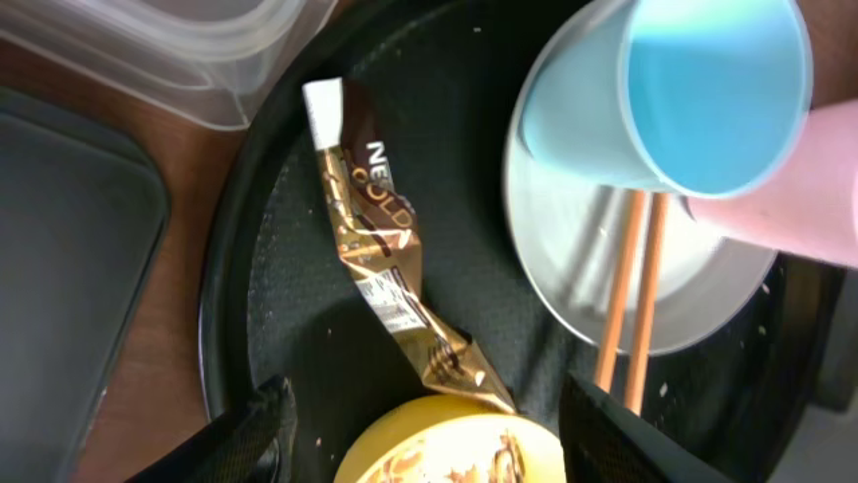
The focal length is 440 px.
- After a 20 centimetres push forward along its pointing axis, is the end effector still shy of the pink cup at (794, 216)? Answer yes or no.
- No.
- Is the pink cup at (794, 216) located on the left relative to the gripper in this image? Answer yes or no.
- No.
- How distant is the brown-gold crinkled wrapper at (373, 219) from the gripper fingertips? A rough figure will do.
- 10 centimetres from the fingertips.
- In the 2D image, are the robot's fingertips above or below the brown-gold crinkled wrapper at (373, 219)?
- In the 2D image, the robot's fingertips are below the brown-gold crinkled wrapper at (373, 219).
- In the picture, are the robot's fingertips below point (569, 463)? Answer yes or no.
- No.
